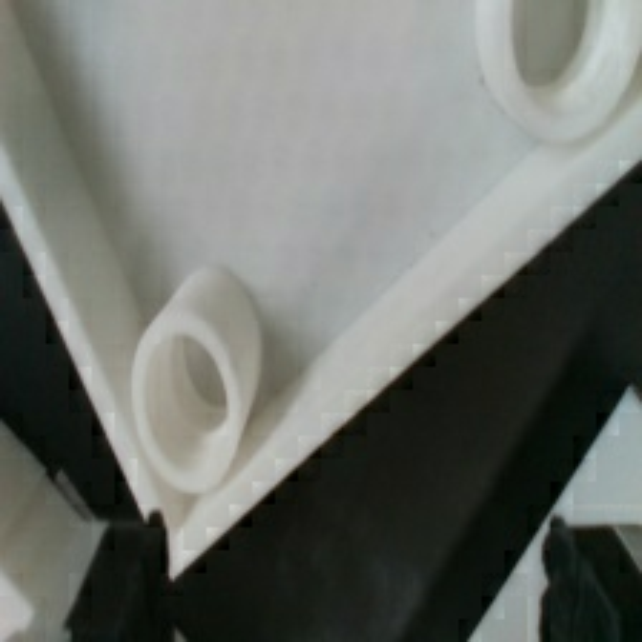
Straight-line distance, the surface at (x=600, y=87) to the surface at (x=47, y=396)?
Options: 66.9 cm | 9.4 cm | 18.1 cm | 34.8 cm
18.1 cm
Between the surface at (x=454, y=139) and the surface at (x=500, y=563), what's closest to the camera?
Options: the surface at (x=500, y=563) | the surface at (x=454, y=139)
the surface at (x=454, y=139)
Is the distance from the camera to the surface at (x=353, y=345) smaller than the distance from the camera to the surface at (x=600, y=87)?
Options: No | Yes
No
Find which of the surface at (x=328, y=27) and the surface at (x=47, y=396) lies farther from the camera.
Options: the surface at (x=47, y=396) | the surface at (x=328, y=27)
the surface at (x=47, y=396)
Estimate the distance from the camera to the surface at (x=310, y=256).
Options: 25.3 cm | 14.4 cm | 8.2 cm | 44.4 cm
14.4 cm
